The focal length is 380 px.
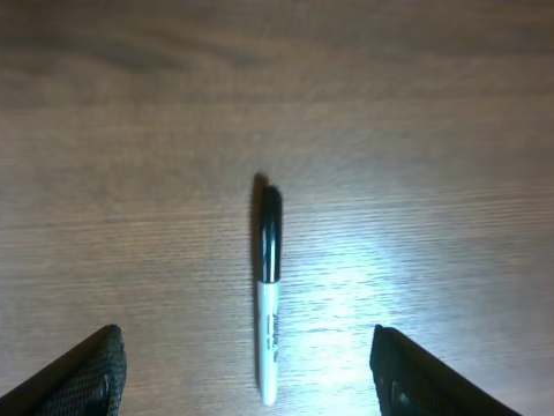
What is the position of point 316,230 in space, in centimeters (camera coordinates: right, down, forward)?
(2.1, 1.2, 20.8)

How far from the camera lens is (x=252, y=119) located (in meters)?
0.185

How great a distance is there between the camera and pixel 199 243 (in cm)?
19.8

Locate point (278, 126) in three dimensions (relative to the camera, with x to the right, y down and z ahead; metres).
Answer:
(0.001, -0.041, 0.188)

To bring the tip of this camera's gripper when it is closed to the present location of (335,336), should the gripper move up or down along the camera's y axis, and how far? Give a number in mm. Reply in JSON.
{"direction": "down", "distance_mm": 43}

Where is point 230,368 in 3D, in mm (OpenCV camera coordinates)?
(-28, 96, 223)

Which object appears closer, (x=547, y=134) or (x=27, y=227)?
(x=27, y=227)

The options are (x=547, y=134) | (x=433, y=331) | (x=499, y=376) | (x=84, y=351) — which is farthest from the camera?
(x=499, y=376)

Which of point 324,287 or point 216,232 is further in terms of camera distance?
point 324,287

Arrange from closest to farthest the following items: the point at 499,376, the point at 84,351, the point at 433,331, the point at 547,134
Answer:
the point at 84,351 < the point at 547,134 < the point at 433,331 < the point at 499,376

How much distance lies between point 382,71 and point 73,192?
0.165 meters

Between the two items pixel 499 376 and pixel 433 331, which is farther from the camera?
pixel 499 376

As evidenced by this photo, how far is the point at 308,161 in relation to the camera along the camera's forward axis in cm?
19.6

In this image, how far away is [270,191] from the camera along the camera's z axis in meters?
0.194

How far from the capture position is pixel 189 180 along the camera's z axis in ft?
0.615

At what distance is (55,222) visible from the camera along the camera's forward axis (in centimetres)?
18.1

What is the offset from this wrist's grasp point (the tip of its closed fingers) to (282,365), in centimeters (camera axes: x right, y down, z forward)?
(1.0, 6.2, 13.5)

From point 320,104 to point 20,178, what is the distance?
0.152 m

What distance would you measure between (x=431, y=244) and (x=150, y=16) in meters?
0.190

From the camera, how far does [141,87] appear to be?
171 millimetres

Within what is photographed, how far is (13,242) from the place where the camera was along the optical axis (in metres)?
0.180

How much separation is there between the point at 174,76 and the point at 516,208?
20.4cm

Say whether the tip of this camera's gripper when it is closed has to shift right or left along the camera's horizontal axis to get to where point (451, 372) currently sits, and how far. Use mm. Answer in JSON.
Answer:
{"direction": "right", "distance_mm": 39}

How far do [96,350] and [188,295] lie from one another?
13.1 centimetres

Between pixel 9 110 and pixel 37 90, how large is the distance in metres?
0.016

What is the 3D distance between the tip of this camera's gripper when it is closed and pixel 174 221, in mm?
111

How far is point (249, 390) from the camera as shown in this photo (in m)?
0.231
